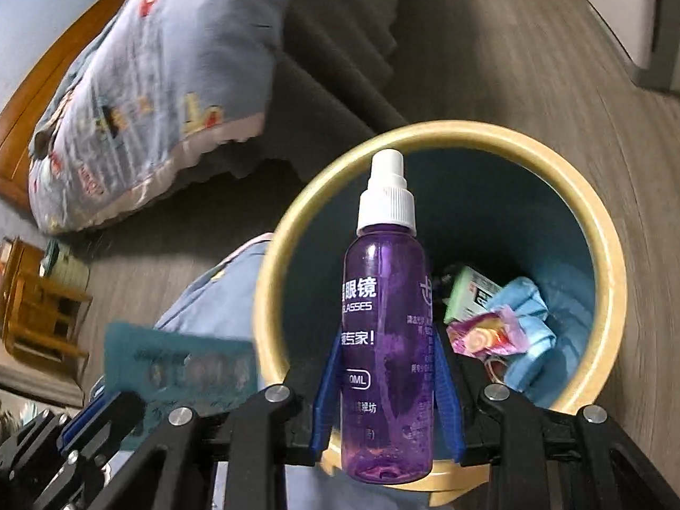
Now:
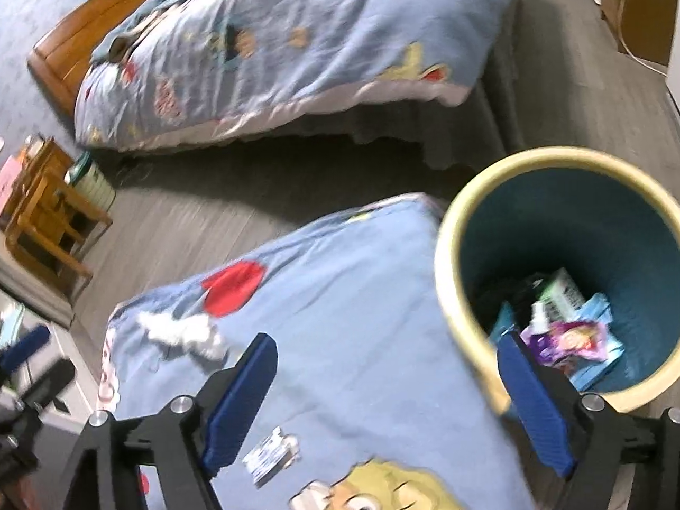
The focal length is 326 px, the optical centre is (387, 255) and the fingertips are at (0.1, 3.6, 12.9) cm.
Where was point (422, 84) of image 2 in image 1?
[207, 133]
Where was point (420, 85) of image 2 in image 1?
[206, 134]
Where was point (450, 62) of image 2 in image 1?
[220, 101]
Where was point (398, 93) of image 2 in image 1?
[204, 144]
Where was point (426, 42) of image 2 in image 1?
[196, 89]
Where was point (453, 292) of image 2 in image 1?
[267, 353]
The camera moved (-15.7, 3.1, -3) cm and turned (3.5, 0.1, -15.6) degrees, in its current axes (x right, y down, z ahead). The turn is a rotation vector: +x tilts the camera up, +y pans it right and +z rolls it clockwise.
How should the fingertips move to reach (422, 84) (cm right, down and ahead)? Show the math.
In image 1: (207, 133)
Lens distortion: too large to triangulate
Depth by eye ≈ 27.7 cm
Right of the camera ≈ 3.3 cm
Down from the camera ≈ -16.1 cm
Offset = (right, down, depth) − fingertips = (3.3, -16.1, 27.7) − (0.1, 3.6, 12.9) = (3.2, -19.7, 14.8) cm
If I closed now, would that point be between the fingertips? no
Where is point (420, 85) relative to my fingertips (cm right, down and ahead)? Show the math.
In image 1: (206, 134)
Lens distortion: too large to triangulate
Depth by eye ≈ 27.9 cm
Right of the camera ≈ 3.1 cm
Down from the camera ≈ -16.2 cm
Offset = (right, down, depth) − fingertips = (3.1, -16.2, 27.9) − (0.1, 3.6, 12.9) = (3.0, -19.8, 15.0) cm
If I closed now, would that point be between the fingertips? no
